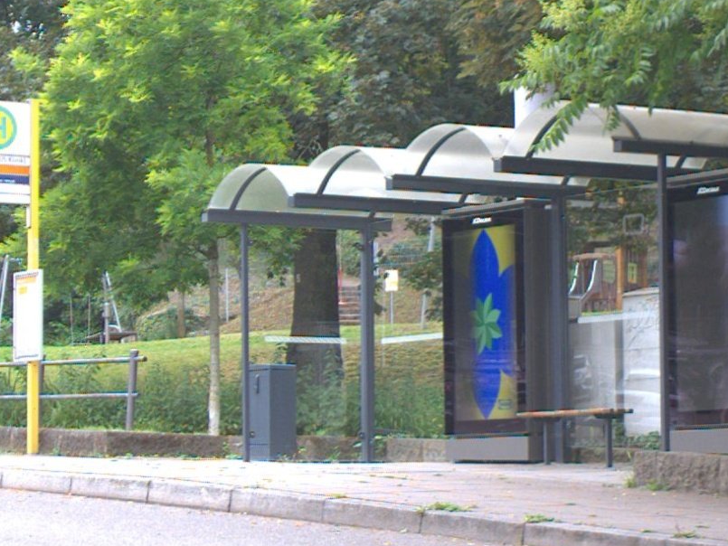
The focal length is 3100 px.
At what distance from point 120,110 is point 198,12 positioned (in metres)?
2.67

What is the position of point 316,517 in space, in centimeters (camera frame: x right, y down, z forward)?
(-32, 167, 2135)

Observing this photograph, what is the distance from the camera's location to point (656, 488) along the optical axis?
2266cm

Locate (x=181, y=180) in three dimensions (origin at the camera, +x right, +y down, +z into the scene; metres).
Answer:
(-1.92, -0.98, 32.61)

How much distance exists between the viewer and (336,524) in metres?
20.9

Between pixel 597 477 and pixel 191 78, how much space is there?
11863 millimetres

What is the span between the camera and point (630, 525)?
1906cm

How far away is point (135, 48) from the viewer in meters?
35.9

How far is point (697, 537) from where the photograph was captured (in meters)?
18.2

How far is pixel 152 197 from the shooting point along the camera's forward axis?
117ft

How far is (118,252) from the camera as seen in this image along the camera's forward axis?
35.4 meters

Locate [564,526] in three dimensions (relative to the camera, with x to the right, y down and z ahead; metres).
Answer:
(1.23, 1.55, 19.11)

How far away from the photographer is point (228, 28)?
34.1 m

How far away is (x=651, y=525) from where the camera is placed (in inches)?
751

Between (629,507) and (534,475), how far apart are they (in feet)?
10.7
